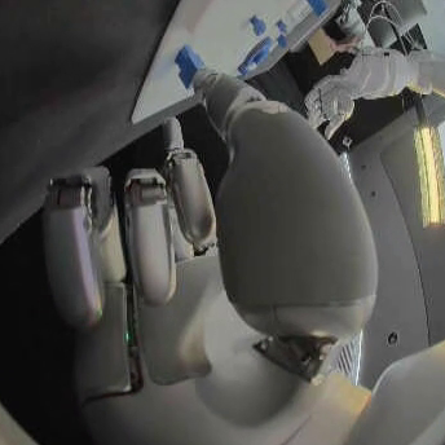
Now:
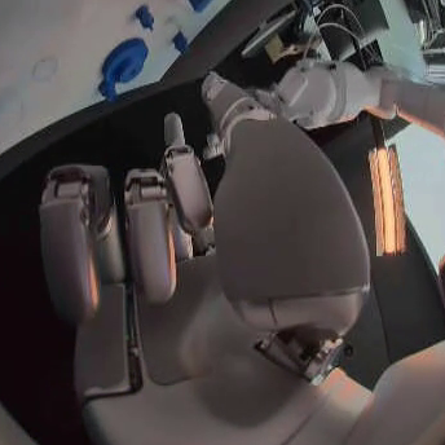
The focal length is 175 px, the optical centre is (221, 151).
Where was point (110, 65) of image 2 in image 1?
[256, 52]
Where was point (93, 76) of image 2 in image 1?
[241, 59]
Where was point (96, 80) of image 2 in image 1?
[239, 62]
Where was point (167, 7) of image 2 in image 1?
[287, 19]
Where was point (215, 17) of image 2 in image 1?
[299, 23]
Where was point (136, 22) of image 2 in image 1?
[273, 28]
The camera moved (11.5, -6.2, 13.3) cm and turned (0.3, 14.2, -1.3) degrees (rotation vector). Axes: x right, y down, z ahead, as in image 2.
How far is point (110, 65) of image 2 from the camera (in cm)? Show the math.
Match in image 1: (256, 52)
Lens distortion: too large to triangulate
Depth ~ 16.1 cm
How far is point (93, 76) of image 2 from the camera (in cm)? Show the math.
Match in image 1: (241, 59)
Lens distortion: too large to triangulate
Depth ~ 16.5 cm
